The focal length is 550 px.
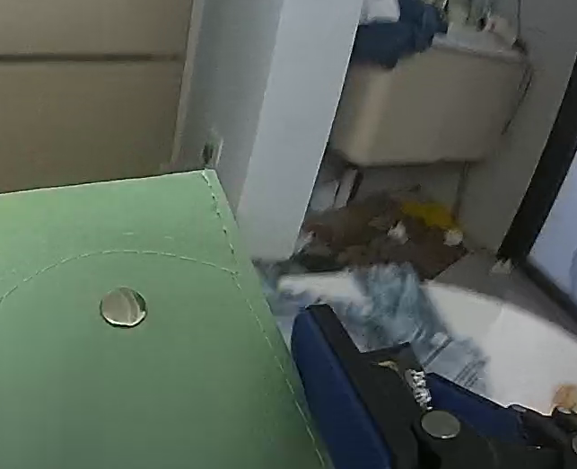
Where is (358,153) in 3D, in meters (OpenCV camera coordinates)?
(0.214, -0.235, 1.639)

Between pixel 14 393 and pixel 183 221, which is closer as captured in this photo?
pixel 14 393

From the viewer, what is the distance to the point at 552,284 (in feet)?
6.66

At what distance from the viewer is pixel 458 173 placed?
7.758 feet

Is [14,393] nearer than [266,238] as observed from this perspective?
Yes

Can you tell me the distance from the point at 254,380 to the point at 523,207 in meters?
2.22

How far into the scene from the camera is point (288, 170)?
153.4 cm

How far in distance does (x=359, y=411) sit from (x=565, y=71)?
2.12 metres

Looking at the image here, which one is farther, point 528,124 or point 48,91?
point 528,124

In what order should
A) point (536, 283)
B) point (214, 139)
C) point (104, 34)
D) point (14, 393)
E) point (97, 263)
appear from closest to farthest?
point (14, 393) → point (97, 263) → point (104, 34) → point (214, 139) → point (536, 283)

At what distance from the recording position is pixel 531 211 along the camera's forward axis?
6.807 ft

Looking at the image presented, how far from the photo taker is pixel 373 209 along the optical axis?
7.528 feet

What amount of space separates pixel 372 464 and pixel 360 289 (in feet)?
1.65

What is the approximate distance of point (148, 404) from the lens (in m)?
0.10

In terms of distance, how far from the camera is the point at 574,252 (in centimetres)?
194.0

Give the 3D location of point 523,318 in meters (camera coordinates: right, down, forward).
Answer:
(0.282, 0.102, 0.607)

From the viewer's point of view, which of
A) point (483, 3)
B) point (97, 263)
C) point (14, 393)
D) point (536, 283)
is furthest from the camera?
point (536, 283)

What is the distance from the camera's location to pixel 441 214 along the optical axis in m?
2.39

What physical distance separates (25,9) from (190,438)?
100.8 centimetres

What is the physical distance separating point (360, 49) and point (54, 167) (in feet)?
2.81

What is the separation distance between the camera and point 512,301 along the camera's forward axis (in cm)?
200.7

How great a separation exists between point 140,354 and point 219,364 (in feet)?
0.05

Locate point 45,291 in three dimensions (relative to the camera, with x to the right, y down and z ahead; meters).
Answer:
(-0.051, 0.013, 0.109)
